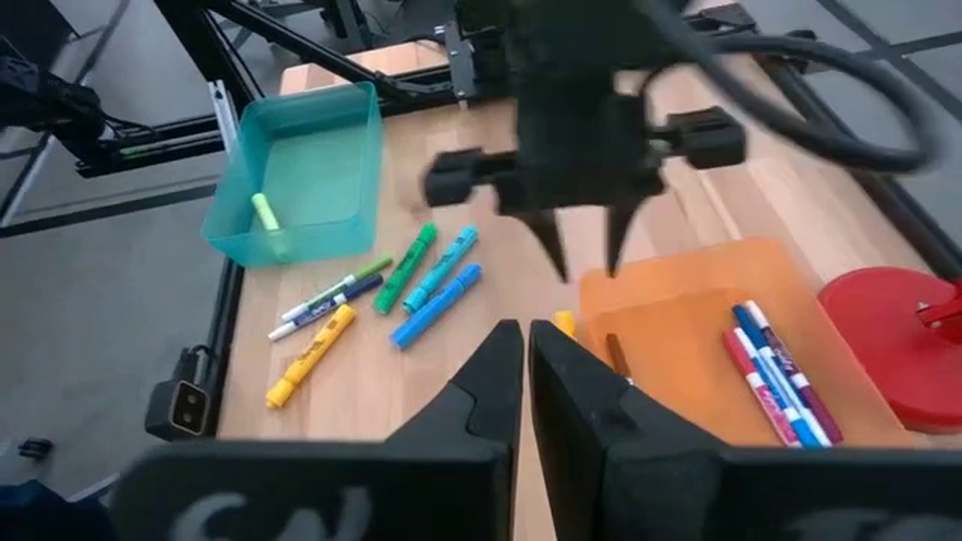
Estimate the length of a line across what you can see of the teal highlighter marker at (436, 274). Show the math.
Physical size ≈ 12.6 cm
Edges: (406, 311), (476, 227)
Size in pixels = √((476 − 406)² + (311 − 227)²) = 109 px
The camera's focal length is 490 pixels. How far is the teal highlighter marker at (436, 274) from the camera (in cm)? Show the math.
Depth = focal length × physical size / size in pixels = 490 × 12.6 / 109 = 56.6 cm
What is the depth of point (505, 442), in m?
0.060
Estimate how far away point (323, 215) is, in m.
0.626
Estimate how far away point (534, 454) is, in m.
0.423
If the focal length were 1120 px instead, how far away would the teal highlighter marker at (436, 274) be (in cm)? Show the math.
Depth = focal length × physical size / size in pixels = 1120 × 12.6 / 109 = 129.5 cm
